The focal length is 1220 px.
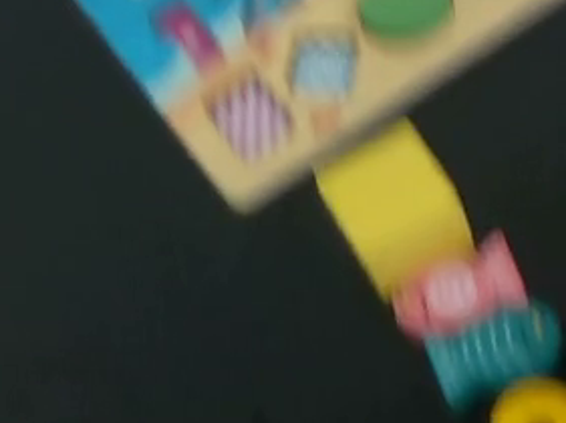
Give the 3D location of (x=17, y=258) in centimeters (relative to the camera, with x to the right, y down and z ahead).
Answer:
(-10.6, 1.9, 48.5)

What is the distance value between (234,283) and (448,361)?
0.293ft

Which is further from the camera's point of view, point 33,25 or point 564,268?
point 33,25

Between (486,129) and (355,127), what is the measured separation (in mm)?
50

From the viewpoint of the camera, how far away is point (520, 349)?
39.6 centimetres

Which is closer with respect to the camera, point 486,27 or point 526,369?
point 526,369

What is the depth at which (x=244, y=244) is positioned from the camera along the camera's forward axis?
45.8 cm

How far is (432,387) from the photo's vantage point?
407 mm

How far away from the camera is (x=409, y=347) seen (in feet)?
1.369

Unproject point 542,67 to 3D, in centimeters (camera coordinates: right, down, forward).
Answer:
(9.7, -5.4, 46.4)

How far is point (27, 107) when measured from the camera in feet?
1.733

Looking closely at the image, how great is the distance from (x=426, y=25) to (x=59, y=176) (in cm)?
16.1

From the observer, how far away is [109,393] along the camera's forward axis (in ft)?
1.443

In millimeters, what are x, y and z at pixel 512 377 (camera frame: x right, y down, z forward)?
(73, 53, 394)

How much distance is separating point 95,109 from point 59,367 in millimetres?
120

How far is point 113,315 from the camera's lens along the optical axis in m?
0.457

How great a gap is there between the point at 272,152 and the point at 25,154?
0.366 feet

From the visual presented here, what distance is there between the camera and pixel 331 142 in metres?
0.471

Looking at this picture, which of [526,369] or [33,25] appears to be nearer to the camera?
[526,369]

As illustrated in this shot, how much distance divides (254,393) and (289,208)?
75 mm

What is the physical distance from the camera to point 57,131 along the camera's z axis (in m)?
0.516
